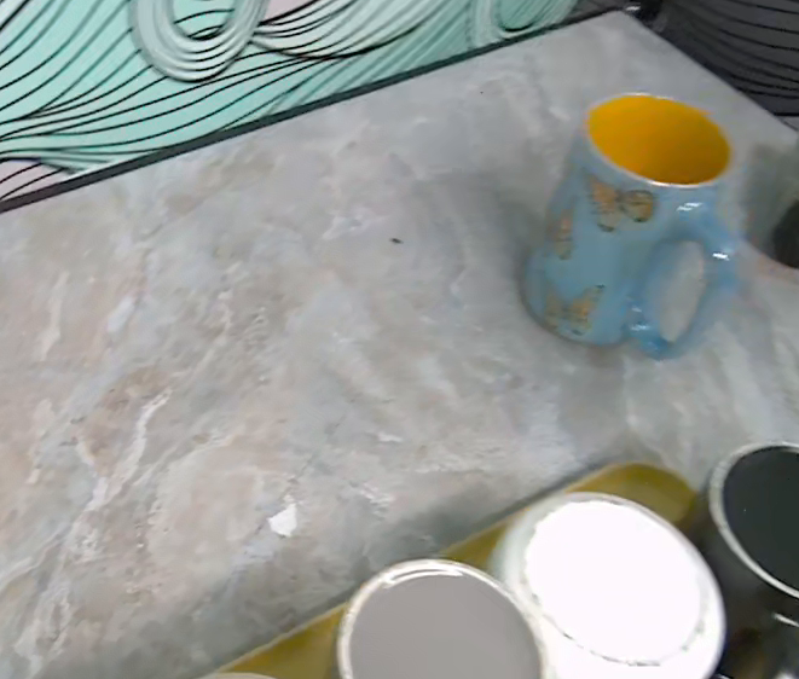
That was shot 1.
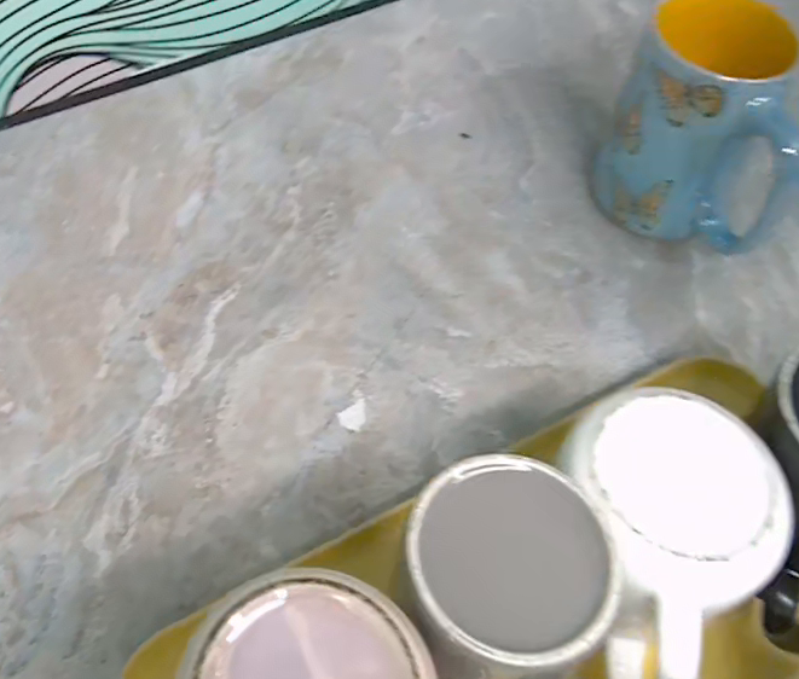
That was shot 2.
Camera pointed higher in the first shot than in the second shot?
yes
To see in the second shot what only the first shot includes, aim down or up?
up
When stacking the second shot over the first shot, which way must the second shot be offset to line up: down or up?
down
